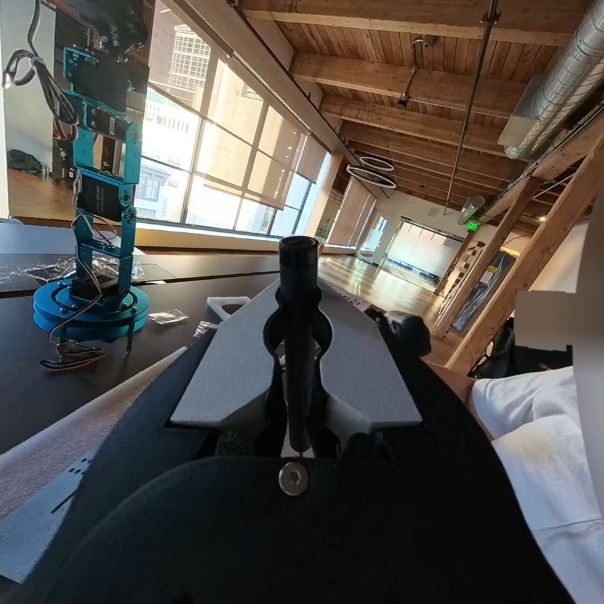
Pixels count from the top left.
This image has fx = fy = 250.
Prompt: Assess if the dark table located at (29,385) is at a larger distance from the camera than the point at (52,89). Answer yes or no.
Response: yes

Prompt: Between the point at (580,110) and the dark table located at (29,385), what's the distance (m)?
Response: Straight line: 4.493 metres.

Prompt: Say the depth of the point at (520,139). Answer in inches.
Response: 106.6 inches from the camera.

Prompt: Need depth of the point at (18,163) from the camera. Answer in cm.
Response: The camera is 203.0 centimetres from the point at (18,163).

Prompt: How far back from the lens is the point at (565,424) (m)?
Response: Around 0.260 metres.

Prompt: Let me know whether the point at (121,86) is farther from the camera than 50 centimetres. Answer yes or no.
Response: no

